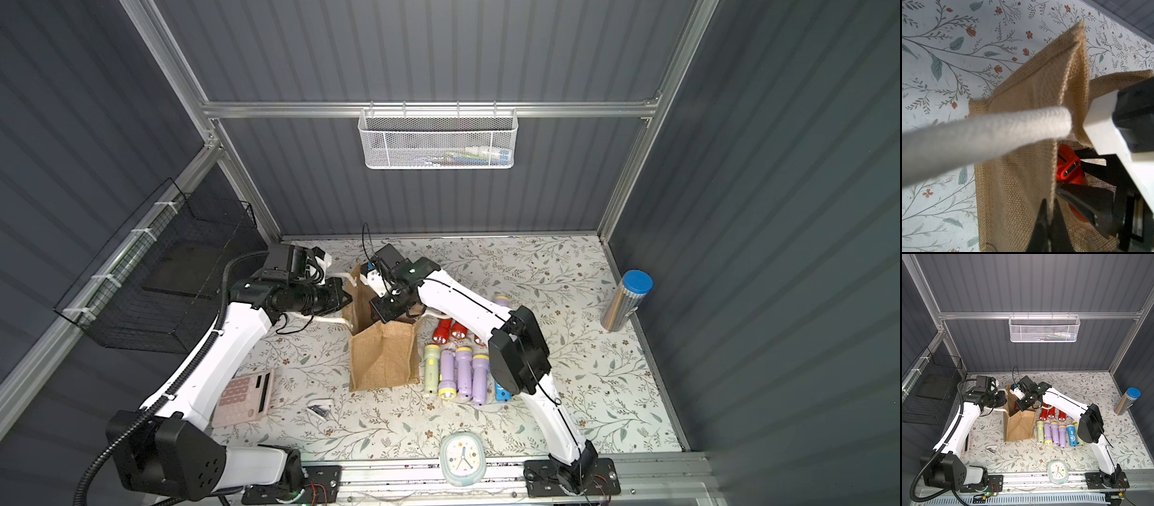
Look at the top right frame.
Find the depth of the red flashlight near <1067, 168>.
A: 0.170 metres
B: 0.813 metres
C: 0.372 metres
D: 0.078 metres
Answer: A: 0.170 metres
I need to know which is nearer the camera, the spot at <1011, 15> or the spot at <944, 192>.
A: the spot at <1011, 15>
B: the spot at <944, 192>
Answer: B: the spot at <944, 192>
closer to camera: the spot at <1121, 61> or the spot at <1131, 173>?
A: the spot at <1121, 61>
B: the spot at <1131, 173>
Answer: B: the spot at <1131, 173>
For the log: distance between the red flashlight near <1067, 168> and the spot at <1124, 118>?
A: 0.050 metres
B: 0.117 metres
C: 0.077 metres
D: 0.179 metres
Answer: B: 0.117 metres
How far off is the spot at <1124, 118> from whoever took this picture?
A: 0.066 metres
B: 0.117 metres
Answer: A: 0.066 metres
What's the range from the camera to the spot at <953, 49>?
A: 0.268 metres
B: 0.546 metres
C: 0.132 metres
D: 0.065 metres
Answer: A: 0.268 metres
